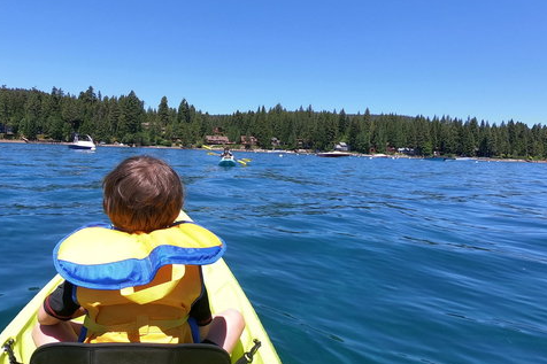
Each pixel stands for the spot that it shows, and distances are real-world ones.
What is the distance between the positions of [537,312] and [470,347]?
2036 mm

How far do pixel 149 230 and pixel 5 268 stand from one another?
5.99 m

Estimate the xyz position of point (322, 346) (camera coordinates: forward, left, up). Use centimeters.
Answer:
(471, -58, -198)

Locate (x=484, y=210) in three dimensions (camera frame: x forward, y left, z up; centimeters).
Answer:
(1800, -944, -129)

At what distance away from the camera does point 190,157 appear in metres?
66.3

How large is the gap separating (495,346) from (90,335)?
4.97 meters

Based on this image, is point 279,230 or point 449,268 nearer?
point 449,268

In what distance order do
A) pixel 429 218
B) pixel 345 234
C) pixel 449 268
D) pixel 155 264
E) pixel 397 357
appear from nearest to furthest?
pixel 155 264 < pixel 397 357 < pixel 449 268 < pixel 345 234 < pixel 429 218

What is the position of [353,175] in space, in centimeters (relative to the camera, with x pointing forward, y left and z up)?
(4040, -819, 71)

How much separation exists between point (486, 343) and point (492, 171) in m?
67.3

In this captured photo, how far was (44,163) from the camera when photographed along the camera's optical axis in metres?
33.3

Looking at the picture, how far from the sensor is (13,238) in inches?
330

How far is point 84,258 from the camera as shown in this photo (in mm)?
1955

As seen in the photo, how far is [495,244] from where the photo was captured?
36.0 ft

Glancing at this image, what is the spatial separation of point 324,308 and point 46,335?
406cm

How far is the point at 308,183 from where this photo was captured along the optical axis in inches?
1107

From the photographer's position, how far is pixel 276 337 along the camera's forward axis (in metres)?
4.83

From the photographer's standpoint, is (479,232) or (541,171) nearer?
(479,232)

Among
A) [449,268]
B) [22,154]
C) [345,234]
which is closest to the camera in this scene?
[449,268]

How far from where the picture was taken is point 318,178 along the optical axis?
33.1 meters

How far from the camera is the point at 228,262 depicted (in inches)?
307

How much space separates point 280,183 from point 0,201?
17.4 metres
